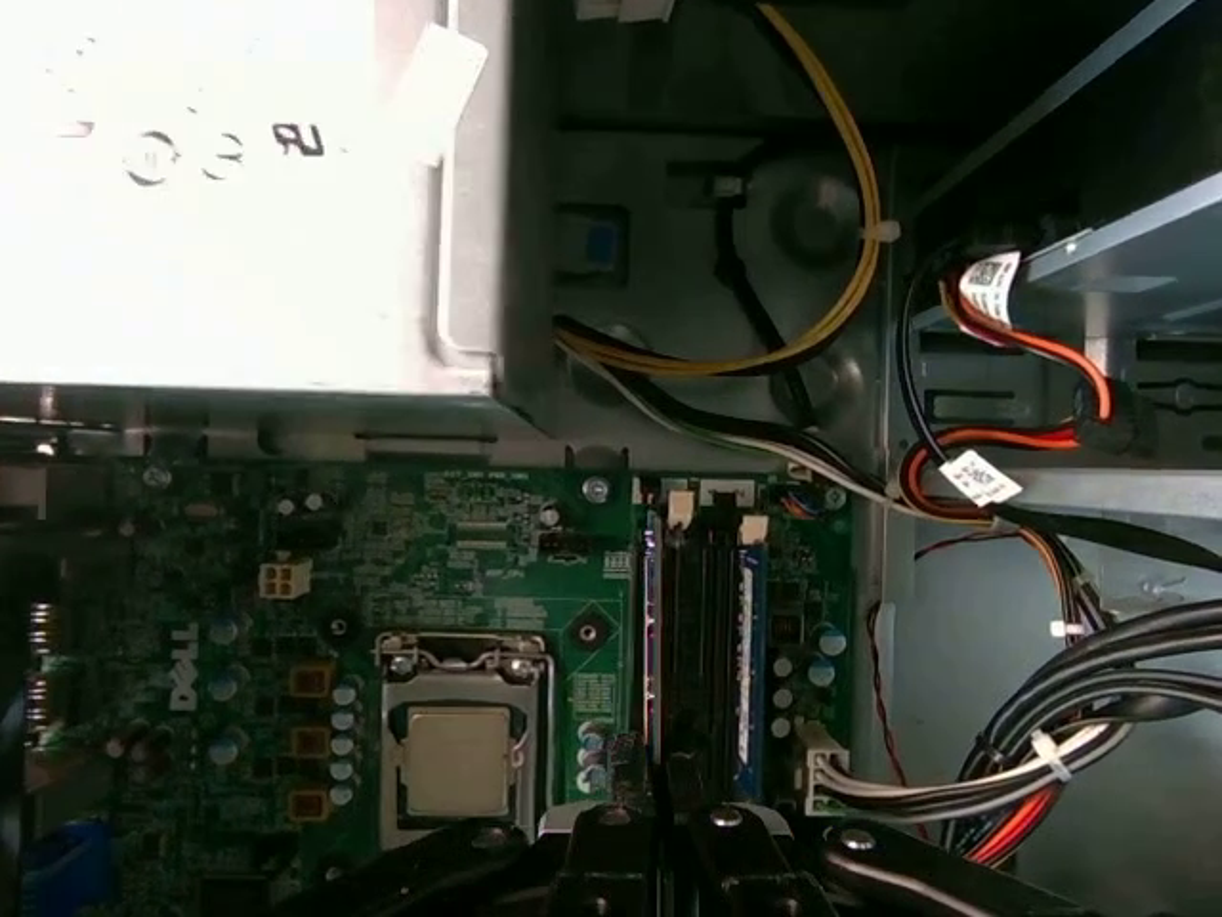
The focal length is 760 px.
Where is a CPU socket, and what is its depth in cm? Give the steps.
Position in the image: (468, 702)
Endpoints: (382, 740), (544, 737)
Size in the image = √((544 − 382)² + (740 − 737)²) = 162 px
Physical size ≈ 4.8 cm
Depth = focal length × physical size / size in the image = 760 × 4.8 / 162 = 22.5 cm
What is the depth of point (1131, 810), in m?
0.253
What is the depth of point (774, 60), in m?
0.189
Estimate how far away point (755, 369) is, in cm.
20.7
